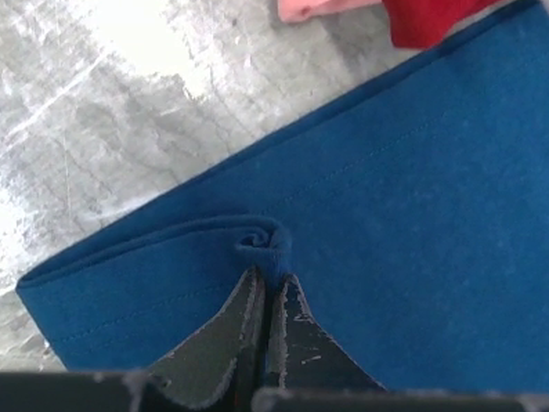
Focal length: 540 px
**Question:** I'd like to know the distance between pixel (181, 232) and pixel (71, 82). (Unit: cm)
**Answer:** 5.7 cm.

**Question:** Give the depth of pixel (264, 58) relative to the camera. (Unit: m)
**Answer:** 0.181 m.

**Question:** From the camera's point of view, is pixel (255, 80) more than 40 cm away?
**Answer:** No.

